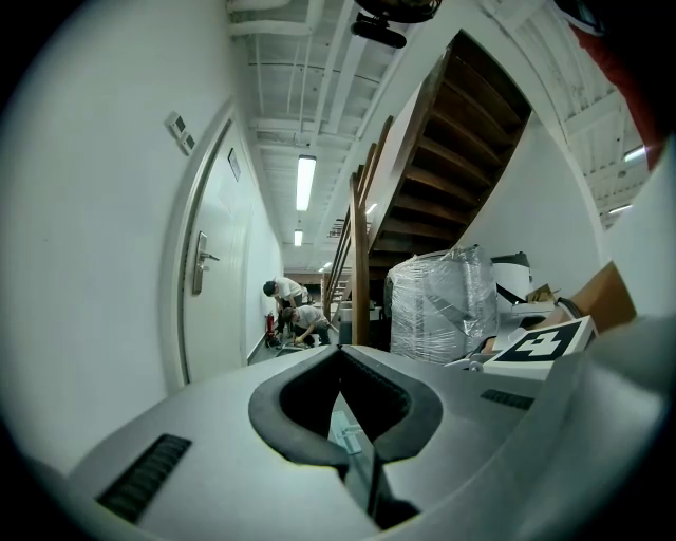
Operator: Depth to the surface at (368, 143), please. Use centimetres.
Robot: 179.0cm
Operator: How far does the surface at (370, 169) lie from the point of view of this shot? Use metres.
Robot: 1.878m
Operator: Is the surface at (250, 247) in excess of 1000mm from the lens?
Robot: yes
